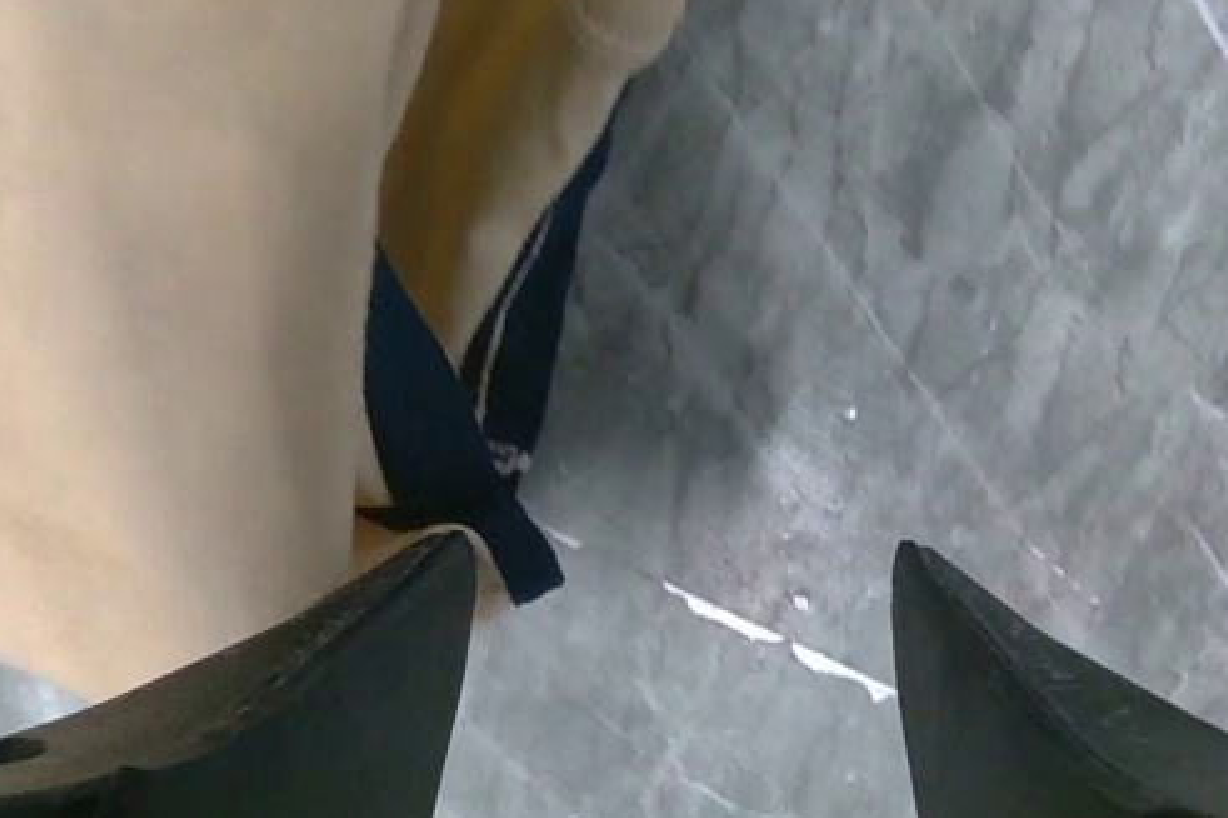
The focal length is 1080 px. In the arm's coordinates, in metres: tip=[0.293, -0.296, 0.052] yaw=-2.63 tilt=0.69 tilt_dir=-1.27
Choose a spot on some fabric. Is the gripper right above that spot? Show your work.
Fabric: pixel (91, 68)
Spot straight below the gripper: (652, 488)
Error right in the picture ≈ -0.065 m
Error up in the picture ≈ 0.062 m
Picture right, in the arm's axes = (cos(yaw), sin(yaw)) = (cos(-2.63), sin(-2.63)) = (-0.872, -0.490)
Picture up, in the arm's axes = (-sin(yaw), cos(yaw)) = (0.490, -0.872)
Move = error right × picture right + error up × picture up = -0.065 × (-0.872, -0.490) + 0.062 × (0.490, -0.872) = (0.087, -0.022) m
New position = tip + move = (0.293, -0.296) + (0.087, -0.022) = (0.380, -0.318) m
Length of the move = √(0.087² + (-0.022)²) = 0.090 m
Lined up (within 0.02 m)? 0.090 ≥ 0.02, so no
